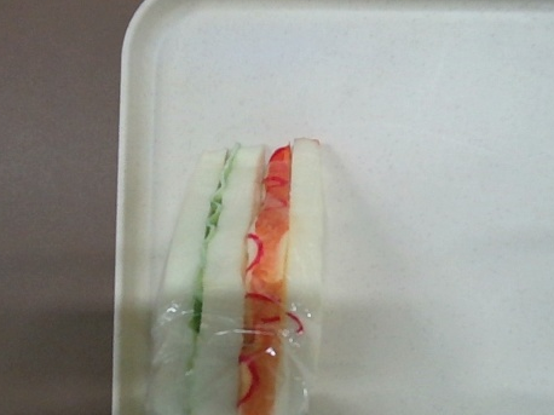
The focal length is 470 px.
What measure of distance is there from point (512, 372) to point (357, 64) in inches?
5.58

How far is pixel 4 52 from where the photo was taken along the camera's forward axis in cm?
22.3

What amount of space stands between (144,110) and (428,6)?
0.417ft

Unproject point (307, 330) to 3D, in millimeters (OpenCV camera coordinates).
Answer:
(9, 36, 134)

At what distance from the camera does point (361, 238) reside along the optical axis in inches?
7.61

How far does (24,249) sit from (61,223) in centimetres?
2.1

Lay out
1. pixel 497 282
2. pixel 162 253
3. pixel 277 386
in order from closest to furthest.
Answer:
pixel 277 386
pixel 497 282
pixel 162 253

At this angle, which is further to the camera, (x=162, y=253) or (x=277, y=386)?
(x=162, y=253)

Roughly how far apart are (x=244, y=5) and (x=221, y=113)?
0.154 ft

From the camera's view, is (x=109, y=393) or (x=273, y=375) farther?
(x=109, y=393)

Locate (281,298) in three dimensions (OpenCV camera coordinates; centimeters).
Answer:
(0.1, 2.7, 13.6)

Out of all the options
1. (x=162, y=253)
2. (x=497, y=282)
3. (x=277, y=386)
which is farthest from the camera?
(x=162, y=253)

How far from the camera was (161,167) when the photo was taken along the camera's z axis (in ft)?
0.680

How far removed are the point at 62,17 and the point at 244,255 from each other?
151mm

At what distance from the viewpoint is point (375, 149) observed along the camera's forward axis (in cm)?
19.4

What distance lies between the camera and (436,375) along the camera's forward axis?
0.186m

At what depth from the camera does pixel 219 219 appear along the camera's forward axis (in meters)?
0.159

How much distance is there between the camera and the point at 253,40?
20.4cm

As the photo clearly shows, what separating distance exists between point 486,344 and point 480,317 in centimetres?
1.1

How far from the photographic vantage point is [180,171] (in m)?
0.206

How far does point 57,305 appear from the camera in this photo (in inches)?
8.43

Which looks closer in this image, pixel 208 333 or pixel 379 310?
pixel 208 333

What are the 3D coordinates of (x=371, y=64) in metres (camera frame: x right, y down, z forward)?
(0.040, -0.059, 0.197)
